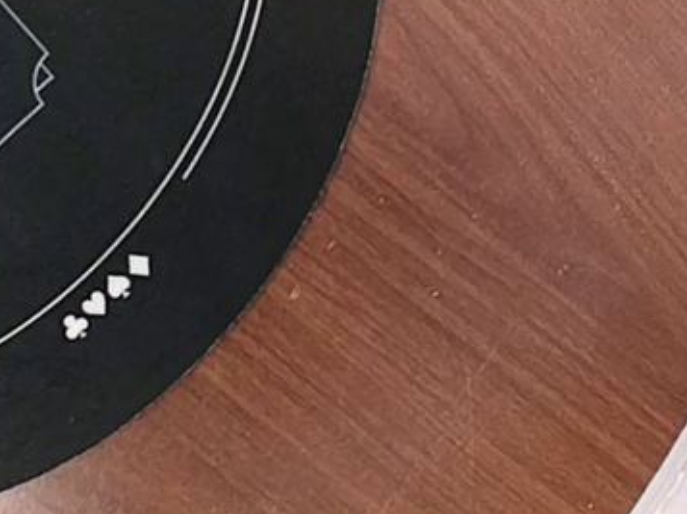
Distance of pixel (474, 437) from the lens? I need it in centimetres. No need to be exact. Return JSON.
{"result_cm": 26}
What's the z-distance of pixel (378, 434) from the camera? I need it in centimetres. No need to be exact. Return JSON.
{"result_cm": 25}
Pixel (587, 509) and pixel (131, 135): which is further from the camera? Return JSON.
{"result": "pixel (587, 509)"}
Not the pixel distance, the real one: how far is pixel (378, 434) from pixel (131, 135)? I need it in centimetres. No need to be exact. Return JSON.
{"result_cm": 15}
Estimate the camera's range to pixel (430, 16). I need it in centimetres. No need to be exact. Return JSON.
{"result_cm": 26}
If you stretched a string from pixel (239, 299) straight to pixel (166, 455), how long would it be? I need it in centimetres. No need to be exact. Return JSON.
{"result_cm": 7}
